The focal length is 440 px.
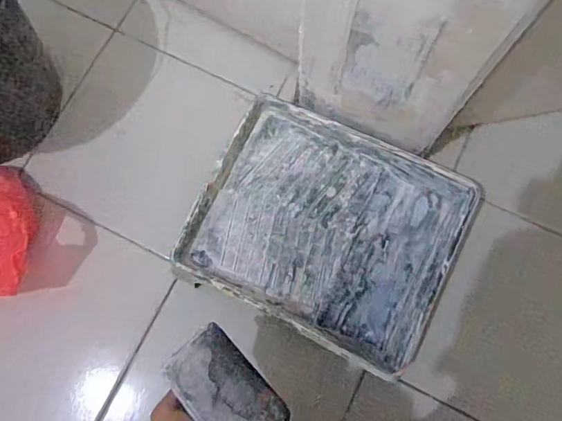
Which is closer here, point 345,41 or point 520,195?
point 345,41

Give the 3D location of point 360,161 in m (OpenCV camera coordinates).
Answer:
(0.115, -0.071, 0.635)

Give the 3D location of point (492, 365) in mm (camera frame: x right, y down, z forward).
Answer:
(333, 244, 690)

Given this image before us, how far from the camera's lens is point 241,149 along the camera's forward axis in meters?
0.638

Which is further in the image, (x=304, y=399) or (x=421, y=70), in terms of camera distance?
(x=304, y=399)

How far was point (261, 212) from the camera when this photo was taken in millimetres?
619

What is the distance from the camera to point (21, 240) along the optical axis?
2.031 ft

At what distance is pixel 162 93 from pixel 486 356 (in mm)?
675

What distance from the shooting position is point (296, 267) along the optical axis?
607 millimetres

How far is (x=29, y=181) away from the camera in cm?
62.8

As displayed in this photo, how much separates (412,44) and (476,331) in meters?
0.496

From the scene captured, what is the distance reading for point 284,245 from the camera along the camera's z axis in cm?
61.2

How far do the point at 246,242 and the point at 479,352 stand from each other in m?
0.423

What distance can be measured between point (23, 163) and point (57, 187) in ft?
0.190

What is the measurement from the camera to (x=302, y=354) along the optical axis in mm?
622

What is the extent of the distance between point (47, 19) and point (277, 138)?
0.424m

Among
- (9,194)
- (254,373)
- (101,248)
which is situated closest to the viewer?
(254,373)

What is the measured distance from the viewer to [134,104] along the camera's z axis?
0.716 metres

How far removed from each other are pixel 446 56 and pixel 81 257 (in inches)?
21.99

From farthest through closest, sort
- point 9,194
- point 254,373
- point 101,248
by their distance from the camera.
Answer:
1. point 101,248
2. point 9,194
3. point 254,373

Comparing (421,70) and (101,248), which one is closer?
(421,70)

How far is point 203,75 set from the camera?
73.2 centimetres

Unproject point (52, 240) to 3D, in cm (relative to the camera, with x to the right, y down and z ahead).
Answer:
(-33.3, 4.4, 63.8)
